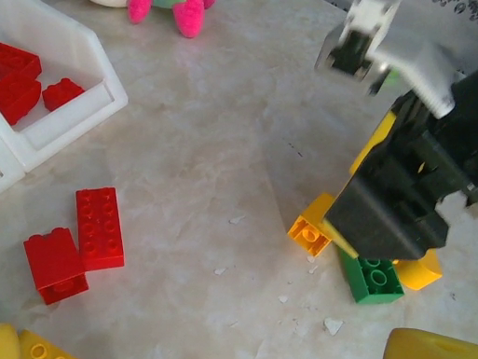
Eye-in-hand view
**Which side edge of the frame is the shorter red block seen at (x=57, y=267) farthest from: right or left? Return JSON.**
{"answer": "right"}

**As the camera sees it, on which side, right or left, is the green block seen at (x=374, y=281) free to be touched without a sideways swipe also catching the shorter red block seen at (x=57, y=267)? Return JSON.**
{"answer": "right"}

